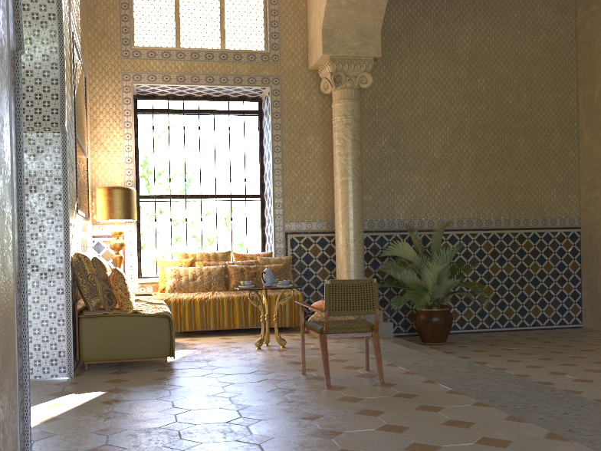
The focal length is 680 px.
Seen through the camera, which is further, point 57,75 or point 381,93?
point 381,93

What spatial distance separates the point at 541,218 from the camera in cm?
1563

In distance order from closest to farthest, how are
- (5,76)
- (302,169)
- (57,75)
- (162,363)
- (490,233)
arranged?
1. (5,76)
2. (57,75)
3. (162,363)
4. (302,169)
5. (490,233)

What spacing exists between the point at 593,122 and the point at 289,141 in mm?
6811

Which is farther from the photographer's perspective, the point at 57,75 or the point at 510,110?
the point at 510,110

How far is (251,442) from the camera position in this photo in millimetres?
5416

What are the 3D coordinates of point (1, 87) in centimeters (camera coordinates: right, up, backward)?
(-202, 93, -454)

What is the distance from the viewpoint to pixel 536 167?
15.7 m

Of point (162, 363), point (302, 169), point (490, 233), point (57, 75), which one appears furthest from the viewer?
point (490, 233)

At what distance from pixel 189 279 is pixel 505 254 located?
23.5 ft

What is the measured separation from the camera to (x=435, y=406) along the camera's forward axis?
6.57 m

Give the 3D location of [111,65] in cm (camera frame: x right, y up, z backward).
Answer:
(-377, 318, -1353)

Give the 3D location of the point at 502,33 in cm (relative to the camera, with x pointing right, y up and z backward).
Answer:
(449, 427, -1558)

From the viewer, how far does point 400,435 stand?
5.57 m

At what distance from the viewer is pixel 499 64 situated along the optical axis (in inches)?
612

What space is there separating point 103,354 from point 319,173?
6960mm

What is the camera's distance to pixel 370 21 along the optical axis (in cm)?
1356

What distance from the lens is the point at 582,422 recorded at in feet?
19.5

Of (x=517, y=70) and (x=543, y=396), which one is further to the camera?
(x=517, y=70)

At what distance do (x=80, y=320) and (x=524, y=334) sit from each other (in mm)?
9786

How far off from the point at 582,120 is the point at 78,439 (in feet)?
45.3

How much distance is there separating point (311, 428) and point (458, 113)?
1088 cm

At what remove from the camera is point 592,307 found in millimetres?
15453
